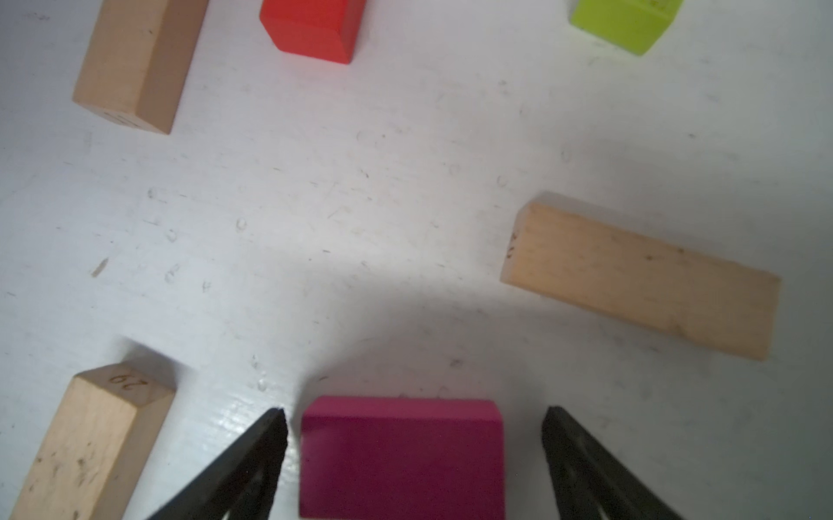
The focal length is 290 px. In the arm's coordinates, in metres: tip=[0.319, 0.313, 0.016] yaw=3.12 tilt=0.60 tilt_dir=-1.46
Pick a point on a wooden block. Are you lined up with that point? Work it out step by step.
Wooden block: pixel (678, 291)
Spot straight below the gripper: (416, 423)
Offset right in the picture ≈ 0.078 m
Offset up in the picture ≈ 0.041 m
Picture right, in the arm's axes = (cos(yaw), sin(yaw)) = (cos(3.12), sin(3.12)) = (-1.000, 0.022)
Picture up, in the arm's axes = (-sin(yaw), cos(yaw)) = (-0.022, -1.000)
Move = offset right · picture right + offset up · picture up = 0.078 · (-1.000, 0.022) + 0.041 · (-0.022, -1.000) = (-0.079, -0.039) m
Target = tip + move = (0.319, 0.313) + (-0.079, -0.039) = (0.240, 0.274) m
Distance to move = √((-0.079)² + (-0.039)²) = 0.088 m
Lined up (within 0.02 m)? 0.088 ≥ 0.02, so no
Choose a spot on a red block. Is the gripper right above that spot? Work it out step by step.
Red block: pixel (310, 27)
Spot straight below the gripper: (416, 423)
Offset right in the picture ≈ -0.035 m
Offset up in the picture ≈ 0.123 m
Picture right, in the arm's axes = (cos(yaw), sin(yaw)) = (cos(3.12), sin(3.12)) = (-1.000, 0.022)
Picture up, in the arm's axes = (-sin(yaw), cos(yaw)) = (-0.022, -1.000)
Move = offset right · picture right + offset up · picture up = -0.035 · (-1.000, 0.022) + 0.123 · (-0.022, -1.000) = (0.032, -0.124) m
Target = tip + move = (0.319, 0.313) + (0.032, -0.124) = (0.351, 0.189) m
Distance to move = √(0.032² + (-0.124)²) = 0.128 m
Lined up (within 0.02 m)? 0.128 ≥ 0.02, so no
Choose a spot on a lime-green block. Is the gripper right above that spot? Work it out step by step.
Lime-green block: pixel (631, 22)
Spot straight below the gripper: (416, 423)
Offset right in the picture ≈ 0.074 m
Offset up in the picture ≈ 0.126 m
Picture right, in the arm's axes = (cos(yaw), sin(yaw)) = (cos(3.12), sin(3.12)) = (-1.000, 0.022)
Picture up, in the arm's axes = (-sin(yaw), cos(yaw)) = (-0.022, -1.000)
Move = offset right · picture right + offset up · picture up = 0.074 · (-1.000, 0.022) + 0.126 · (-0.022, -1.000) = (-0.077, -0.124) m
Target = tip + move = (0.319, 0.313) + (-0.077, -0.124) = (0.242, 0.189) m
Distance to move = √((-0.077)² + (-0.124)²) = 0.146 m
Lined up (within 0.02 m)? 0.146 ≥ 0.02, so no
